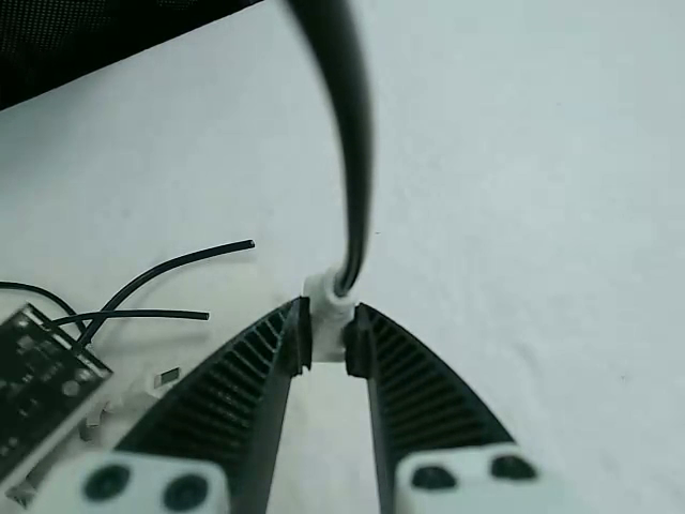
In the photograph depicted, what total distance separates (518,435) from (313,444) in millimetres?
94

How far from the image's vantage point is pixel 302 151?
30.9 cm

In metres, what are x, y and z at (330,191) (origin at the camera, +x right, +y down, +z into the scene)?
(-0.004, -0.035, 0.291)

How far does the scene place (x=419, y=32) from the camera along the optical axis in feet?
1.072

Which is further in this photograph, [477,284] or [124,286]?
[124,286]

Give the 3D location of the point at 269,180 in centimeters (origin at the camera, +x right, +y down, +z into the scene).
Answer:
(-4.3, -4.4, 30.6)

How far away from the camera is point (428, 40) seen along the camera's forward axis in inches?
12.68

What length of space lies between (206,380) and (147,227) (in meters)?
0.241

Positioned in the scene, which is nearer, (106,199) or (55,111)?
(106,199)

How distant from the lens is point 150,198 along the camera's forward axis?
0.327m

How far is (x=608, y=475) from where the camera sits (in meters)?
0.197

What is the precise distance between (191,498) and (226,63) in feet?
1.123

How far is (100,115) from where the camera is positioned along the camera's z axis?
0.376m

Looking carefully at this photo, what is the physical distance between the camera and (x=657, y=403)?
0.202 meters

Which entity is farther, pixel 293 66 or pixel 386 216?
pixel 293 66

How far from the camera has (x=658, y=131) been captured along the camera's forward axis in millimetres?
252

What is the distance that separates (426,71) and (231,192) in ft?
0.480

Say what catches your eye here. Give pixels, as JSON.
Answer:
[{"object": "circuit board", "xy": [37, 376]}, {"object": "black cable", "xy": [343, 129]}, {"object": "small white connector", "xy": [324, 304]}]
